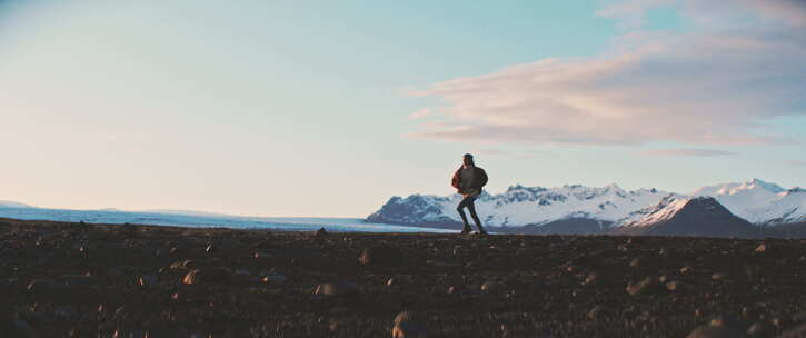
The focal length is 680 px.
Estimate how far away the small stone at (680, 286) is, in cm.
920.3
